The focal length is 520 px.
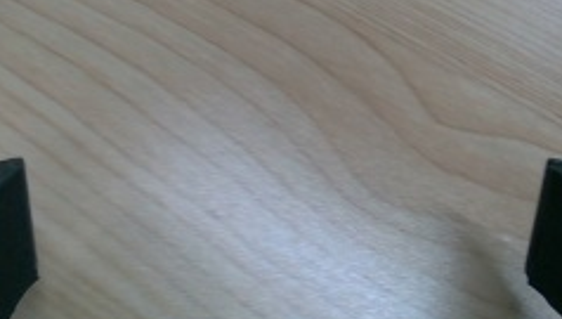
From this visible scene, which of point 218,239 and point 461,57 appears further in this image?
point 461,57

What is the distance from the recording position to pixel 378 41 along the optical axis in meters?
0.13

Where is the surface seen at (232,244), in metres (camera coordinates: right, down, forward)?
(-0.010, 0.018, 0.109)

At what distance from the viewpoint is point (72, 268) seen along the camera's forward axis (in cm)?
10.3

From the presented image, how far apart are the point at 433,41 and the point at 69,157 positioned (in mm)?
94

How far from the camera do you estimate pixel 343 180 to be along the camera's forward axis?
0.382ft

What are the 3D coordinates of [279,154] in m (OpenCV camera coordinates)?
(-0.001, -0.001, 0.118)

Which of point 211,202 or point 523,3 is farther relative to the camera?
point 523,3

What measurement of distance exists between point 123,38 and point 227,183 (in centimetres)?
4.8

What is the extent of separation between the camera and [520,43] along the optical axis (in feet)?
0.45

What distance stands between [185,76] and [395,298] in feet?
0.23

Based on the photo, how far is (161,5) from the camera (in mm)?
133

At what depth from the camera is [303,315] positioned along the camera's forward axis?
4.10 inches

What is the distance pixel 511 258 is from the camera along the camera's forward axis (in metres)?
0.11

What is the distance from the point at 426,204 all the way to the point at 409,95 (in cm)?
2.7

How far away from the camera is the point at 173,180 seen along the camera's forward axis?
113 millimetres

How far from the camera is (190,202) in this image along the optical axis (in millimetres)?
111

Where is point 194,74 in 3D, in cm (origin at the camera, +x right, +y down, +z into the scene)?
(-2.1, -2.1, 12.5)

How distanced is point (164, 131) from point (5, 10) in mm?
57

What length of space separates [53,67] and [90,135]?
0.02m
